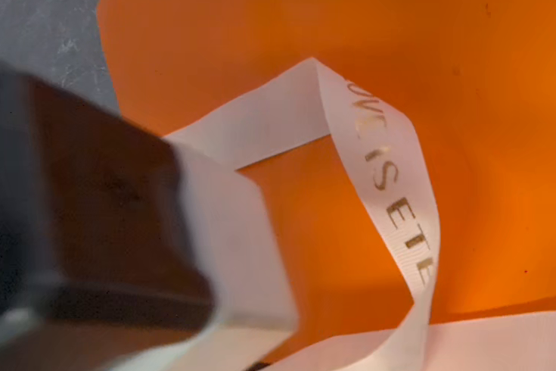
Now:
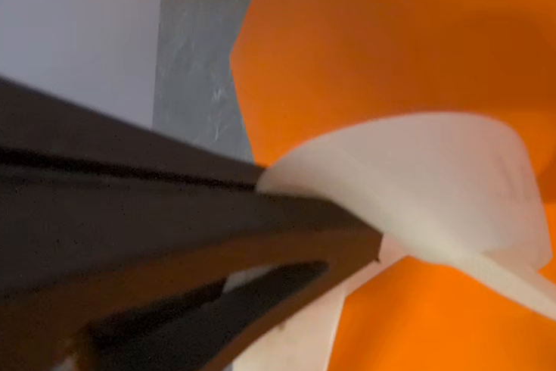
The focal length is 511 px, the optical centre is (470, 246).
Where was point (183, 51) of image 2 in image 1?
out of view
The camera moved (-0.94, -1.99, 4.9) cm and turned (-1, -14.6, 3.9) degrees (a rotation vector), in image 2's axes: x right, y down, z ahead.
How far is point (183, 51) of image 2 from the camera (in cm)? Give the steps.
Match in image 1: out of view, so can't triangulate
Estimated depth ≈ 48.4 cm
